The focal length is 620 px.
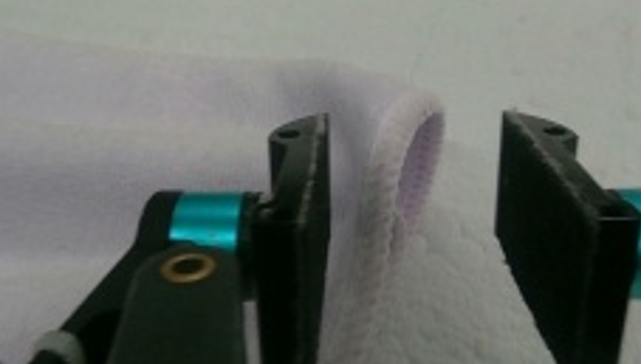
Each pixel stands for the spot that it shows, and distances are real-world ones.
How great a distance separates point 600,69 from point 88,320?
0.144m

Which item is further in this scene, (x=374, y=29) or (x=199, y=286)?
(x=374, y=29)

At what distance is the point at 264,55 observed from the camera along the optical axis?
180 mm

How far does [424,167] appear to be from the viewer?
0.142 m

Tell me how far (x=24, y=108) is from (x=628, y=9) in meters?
0.178

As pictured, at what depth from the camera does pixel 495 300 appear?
5.18 inches

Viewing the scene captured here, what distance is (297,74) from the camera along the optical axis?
0.559 feet

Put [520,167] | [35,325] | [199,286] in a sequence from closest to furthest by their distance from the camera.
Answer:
[199,286]
[520,167]
[35,325]

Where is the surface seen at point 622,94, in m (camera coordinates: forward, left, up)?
(0.156, -0.080, 0.023)

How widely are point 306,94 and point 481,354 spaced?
0.080 metres

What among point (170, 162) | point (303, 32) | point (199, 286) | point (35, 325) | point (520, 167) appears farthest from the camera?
point (303, 32)

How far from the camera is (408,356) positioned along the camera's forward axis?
12.8 cm

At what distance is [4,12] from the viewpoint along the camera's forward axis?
20.8 cm

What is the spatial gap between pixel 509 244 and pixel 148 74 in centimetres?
12.1

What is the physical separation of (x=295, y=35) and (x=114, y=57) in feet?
0.178

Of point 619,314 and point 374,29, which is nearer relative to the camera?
point 619,314

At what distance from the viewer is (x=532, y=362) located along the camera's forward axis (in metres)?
0.124

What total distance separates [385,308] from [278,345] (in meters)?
0.053

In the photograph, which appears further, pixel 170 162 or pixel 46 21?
pixel 46 21

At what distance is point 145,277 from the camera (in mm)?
70

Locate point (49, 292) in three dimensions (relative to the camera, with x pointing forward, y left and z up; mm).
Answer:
(146, 62, -25)

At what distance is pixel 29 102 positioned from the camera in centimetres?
18.1

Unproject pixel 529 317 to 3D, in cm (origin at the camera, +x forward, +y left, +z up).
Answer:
(12.8, -4.4, -2.8)
